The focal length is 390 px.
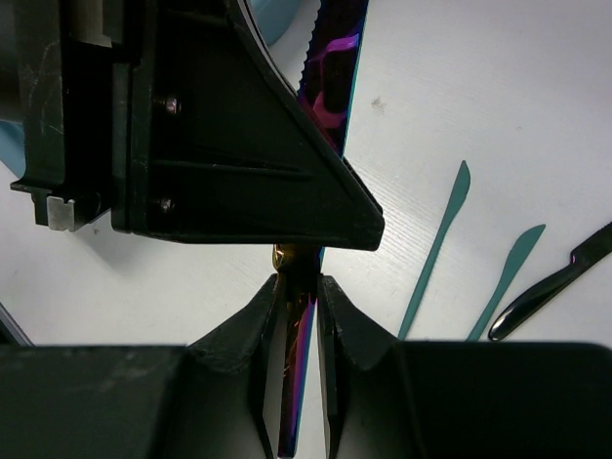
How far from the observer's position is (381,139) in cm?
40.0

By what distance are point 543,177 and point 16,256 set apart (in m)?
0.593

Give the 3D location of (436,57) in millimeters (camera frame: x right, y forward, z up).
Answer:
(142, 415, 187)

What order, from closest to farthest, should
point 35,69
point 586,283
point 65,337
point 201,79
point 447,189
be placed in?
point 35,69
point 201,79
point 586,283
point 447,189
point 65,337

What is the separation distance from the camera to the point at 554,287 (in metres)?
0.317

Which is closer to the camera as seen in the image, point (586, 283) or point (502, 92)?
point (586, 283)

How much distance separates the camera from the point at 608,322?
30.3 centimetres

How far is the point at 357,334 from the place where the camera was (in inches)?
3.38

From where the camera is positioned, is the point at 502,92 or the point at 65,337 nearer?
the point at 502,92

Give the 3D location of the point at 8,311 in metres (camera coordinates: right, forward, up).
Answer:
(-0.352, 0.444, -0.096)

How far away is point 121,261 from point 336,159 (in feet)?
1.243

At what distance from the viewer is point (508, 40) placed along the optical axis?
0.402 meters

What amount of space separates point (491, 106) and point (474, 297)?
7.55 inches

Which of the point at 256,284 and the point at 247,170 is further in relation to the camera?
the point at 256,284

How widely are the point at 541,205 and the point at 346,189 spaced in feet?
0.955

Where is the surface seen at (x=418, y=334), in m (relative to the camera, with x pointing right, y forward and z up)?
(0.097, 0.333, -0.091)

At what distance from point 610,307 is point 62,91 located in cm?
38.2

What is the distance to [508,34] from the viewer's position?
1.324 feet

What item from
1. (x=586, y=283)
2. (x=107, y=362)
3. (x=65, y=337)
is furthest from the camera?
(x=65, y=337)

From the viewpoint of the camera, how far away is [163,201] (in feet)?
0.382

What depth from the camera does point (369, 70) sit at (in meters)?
0.430

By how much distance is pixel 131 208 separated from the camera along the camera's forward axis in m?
0.112

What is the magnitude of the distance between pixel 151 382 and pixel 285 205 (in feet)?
0.321
